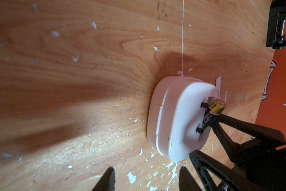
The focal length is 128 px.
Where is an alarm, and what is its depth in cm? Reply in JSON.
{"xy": [175, 117], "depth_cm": 13.0}
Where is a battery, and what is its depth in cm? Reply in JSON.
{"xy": [209, 117], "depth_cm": 15.7}
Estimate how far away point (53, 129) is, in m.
0.095
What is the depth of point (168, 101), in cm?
13.3
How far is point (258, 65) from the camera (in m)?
0.390
